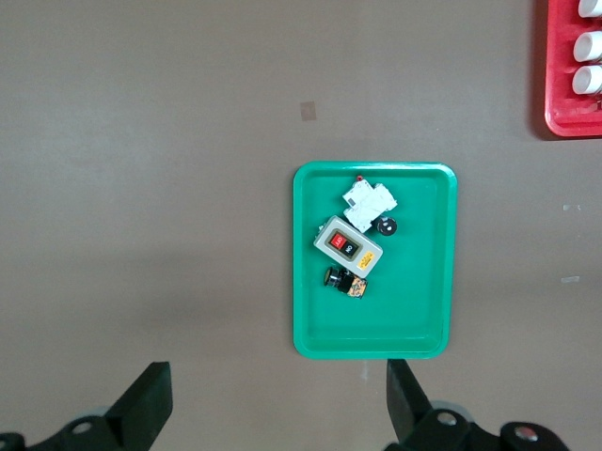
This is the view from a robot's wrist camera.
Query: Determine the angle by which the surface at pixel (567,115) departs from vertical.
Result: 84°
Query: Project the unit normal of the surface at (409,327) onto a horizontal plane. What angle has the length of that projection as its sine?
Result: 1°
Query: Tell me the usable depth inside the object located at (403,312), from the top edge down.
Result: 0.9in
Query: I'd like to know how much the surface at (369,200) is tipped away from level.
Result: 2°
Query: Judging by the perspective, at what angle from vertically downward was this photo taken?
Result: 7°
